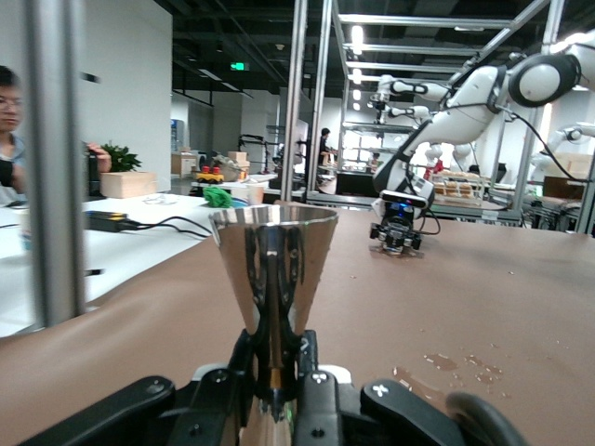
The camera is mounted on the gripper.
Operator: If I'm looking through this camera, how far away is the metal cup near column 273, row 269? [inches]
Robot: 4.3 inches
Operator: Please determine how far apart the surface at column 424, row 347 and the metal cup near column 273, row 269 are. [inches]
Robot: 14.6 inches
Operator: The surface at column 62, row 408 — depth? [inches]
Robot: 11.0 inches
